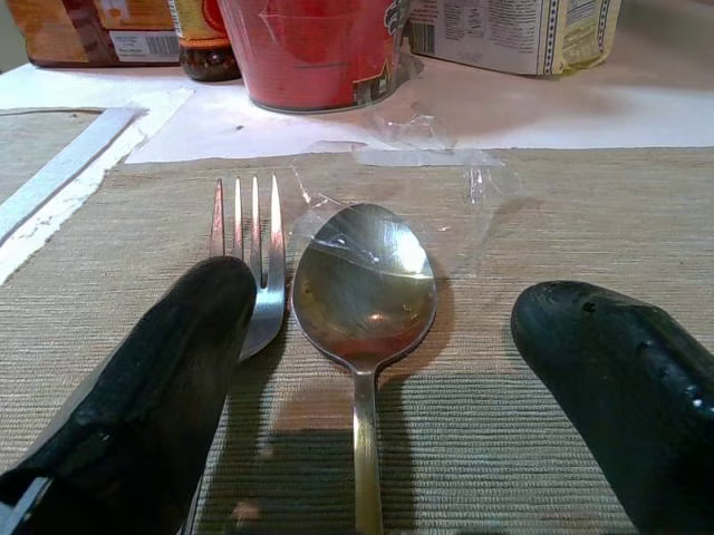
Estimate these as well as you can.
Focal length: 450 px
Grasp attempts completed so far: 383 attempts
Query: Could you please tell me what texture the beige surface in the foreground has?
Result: Fine ribbed lines
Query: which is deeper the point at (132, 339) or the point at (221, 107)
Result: the point at (221, 107)
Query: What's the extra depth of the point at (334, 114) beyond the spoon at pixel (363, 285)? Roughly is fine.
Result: around 6in
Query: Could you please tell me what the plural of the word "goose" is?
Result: The plural of "goose" is "geese".
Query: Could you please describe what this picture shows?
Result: A metal fork and spoon lie on a beige mat between two black gripper fingers, with clear plastic, a red container and some packages behind them.
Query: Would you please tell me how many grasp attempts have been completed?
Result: 383 attempts
